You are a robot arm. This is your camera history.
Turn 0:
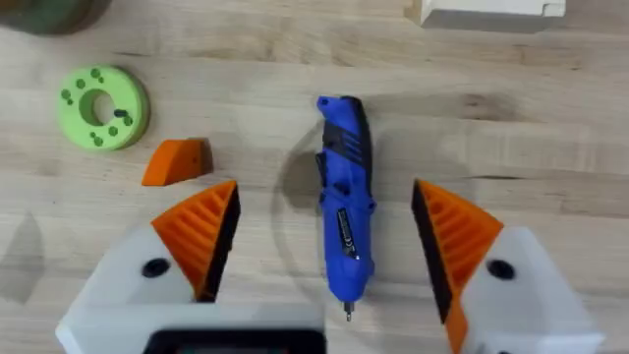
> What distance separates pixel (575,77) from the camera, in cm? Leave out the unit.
35.9
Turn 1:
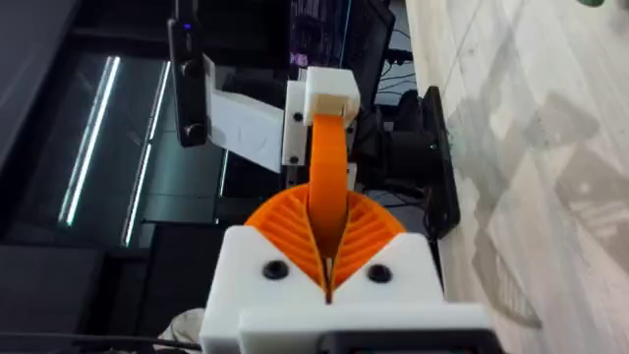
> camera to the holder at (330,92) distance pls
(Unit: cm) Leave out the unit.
24.2
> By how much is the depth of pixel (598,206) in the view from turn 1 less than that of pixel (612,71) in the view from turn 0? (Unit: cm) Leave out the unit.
14.2
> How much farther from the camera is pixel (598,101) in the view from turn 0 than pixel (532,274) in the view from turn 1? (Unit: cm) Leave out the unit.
9.1
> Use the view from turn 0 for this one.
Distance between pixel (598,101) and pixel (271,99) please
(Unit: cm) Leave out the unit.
33.0
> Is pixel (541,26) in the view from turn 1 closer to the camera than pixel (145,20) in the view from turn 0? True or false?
True
